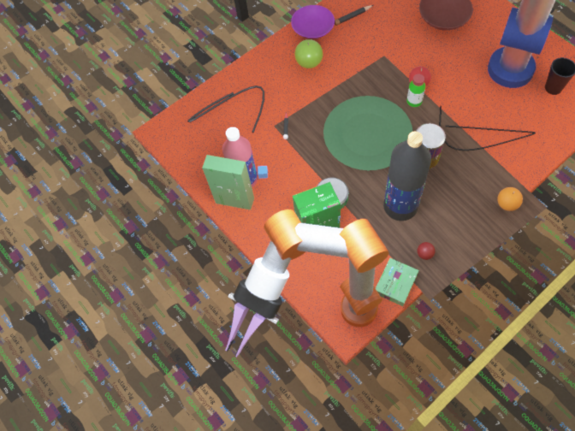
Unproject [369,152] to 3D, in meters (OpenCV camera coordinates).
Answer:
(0.217, -0.167, 1.605)

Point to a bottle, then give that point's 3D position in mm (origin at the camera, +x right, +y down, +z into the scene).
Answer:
[406, 178], at (263, -82, 1324)

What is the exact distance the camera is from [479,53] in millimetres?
1734

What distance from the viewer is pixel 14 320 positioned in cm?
232.8

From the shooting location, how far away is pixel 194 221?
96.97 inches

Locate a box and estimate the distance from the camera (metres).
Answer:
(396,281), 1.416 metres

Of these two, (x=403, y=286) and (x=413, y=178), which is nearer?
(x=413, y=178)

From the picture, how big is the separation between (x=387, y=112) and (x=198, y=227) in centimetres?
106.7

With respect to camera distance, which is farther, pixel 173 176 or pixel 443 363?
pixel 443 363

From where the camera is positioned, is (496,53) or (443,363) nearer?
(496,53)

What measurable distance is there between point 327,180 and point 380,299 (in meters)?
0.380

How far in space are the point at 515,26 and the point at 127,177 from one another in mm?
1667

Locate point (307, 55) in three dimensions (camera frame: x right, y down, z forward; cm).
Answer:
(5.6, -44.7, 168.8)

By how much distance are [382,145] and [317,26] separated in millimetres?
461

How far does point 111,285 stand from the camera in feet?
7.757

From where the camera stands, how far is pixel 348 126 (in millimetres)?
1645

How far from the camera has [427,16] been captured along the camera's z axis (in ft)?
5.893

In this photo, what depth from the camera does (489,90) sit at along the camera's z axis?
5.493ft

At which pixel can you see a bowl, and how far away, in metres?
(312, 21), 1.822 metres

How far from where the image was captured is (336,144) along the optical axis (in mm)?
1614
